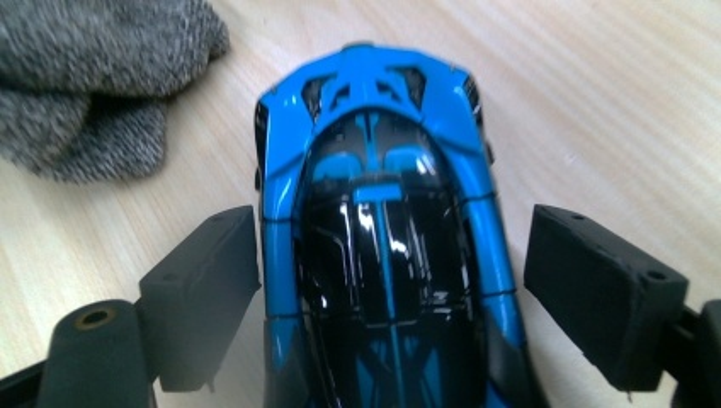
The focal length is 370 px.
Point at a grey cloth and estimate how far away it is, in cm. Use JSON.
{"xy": [101, 55], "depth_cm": 11.0}
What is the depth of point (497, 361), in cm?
7.0
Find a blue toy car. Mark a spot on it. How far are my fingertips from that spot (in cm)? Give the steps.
Where the fingertips would meet: pixel (389, 225), depth ~ 11.2 cm
Blue toy car: pixel (393, 327), depth ~ 7.0 cm
Ahead = object depth - fingertip depth = 7.0 - 11.2 = -4.2 cm
Right of the fingertips ~ -0.2 cm
Down from the fingertips ~ 1.7 cm
Straight-line distance = sqrt(ahead**2 + right**2 + down**2) = sqrt((-4.2)**2 + (-0.2)**2 + 1.7**2) = 4.5 cm
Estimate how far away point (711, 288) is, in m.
0.107
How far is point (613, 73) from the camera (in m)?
0.132
